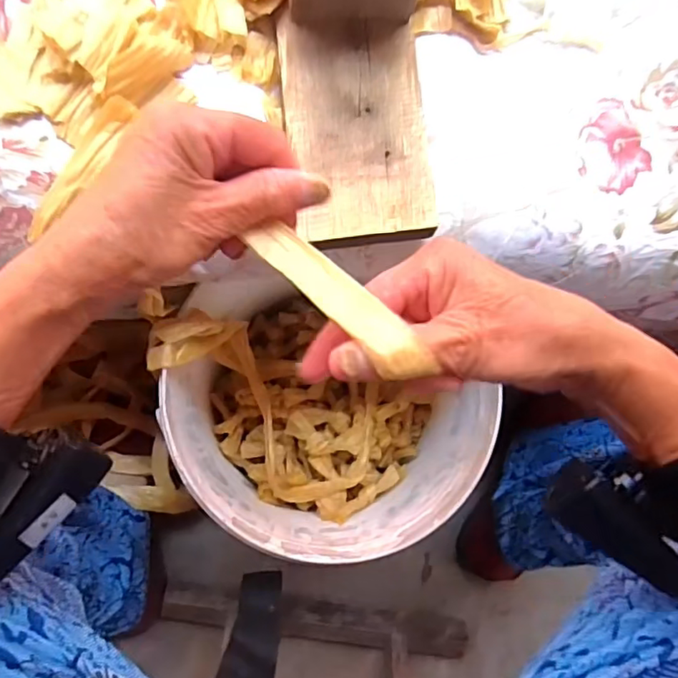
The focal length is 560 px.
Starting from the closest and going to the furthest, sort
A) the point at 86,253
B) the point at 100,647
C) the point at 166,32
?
the point at 86,253, the point at 100,647, the point at 166,32

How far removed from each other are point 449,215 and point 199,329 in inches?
7.76

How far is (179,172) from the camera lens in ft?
0.721

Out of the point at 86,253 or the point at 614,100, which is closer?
the point at 86,253

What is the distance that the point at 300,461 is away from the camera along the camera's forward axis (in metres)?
0.560

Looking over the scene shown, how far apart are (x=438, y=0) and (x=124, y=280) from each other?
288 mm

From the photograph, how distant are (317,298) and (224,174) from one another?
6.7 centimetres

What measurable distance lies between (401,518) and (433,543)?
228 millimetres

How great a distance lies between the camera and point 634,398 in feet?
0.752

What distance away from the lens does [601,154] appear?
0.363m

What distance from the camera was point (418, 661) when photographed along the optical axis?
0.661m

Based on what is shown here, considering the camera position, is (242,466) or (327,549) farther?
(242,466)

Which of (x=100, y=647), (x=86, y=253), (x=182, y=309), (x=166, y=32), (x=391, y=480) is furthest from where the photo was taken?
(x=391, y=480)

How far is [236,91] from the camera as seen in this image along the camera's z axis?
34.2cm

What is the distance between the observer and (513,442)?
642 mm

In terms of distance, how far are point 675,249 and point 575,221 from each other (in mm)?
69

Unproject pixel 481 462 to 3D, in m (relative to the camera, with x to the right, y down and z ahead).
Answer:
(0.111, 0.096, 0.437)

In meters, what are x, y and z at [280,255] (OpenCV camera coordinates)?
(-0.026, -0.037, 0.247)

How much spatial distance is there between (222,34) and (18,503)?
0.282m

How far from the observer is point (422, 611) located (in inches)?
25.33

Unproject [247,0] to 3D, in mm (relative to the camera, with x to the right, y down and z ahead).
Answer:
(-56, -207, 343)

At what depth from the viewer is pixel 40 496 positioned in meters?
0.242

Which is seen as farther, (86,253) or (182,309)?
(182,309)
